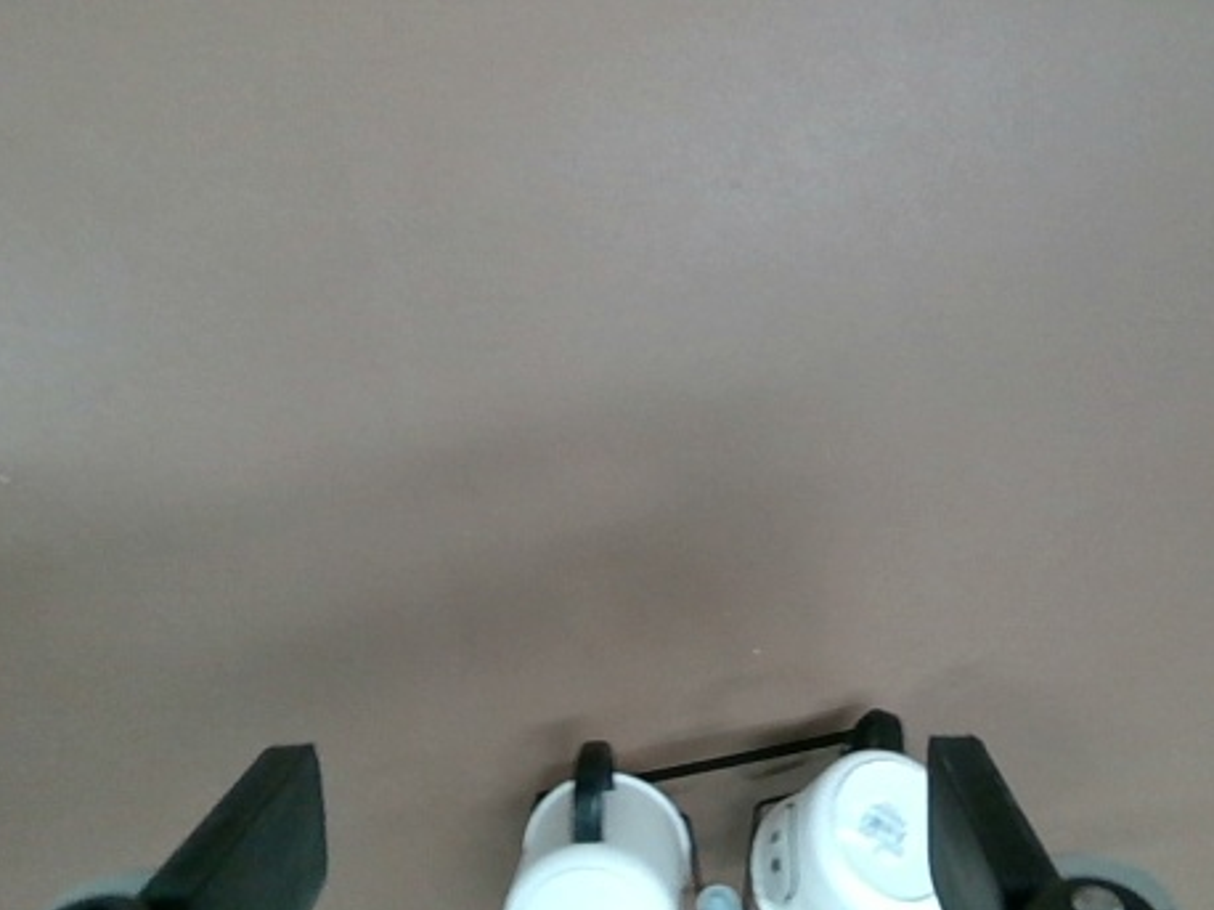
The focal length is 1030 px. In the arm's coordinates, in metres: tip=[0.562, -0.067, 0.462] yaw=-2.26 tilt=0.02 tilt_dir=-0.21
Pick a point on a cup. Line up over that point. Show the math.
Cup: pixel (838, 863)
Where the gripper would land: (678, 408)
Offset right in the image ~ 0.078 m
Offset up in the image ~ -0.213 m
Image right, in the arm's axes = (cos(yaw), sin(yaw)) = (cos(-2.26), sin(-2.26)) = (-0.636, -0.772)
Image up, in the arm's axes = (-sin(yaw), cos(yaw)) = (0.772, -0.636)
Move = offset right * image right + offset up * image up = 0.078 * (-0.636, -0.772) + (-0.213) * (0.772, -0.636) = (-0.214, 0.075) m
New position = tip + move = (0.562, -0.067) + (-0.214, 0.075) = (0.348, 0.008) m
Length of the move = sqrt((-0.214)**2 + 0.075**2) = 0.227 m
Already lined up (within 0.02 m)? 0.227 >= 0.02, so no
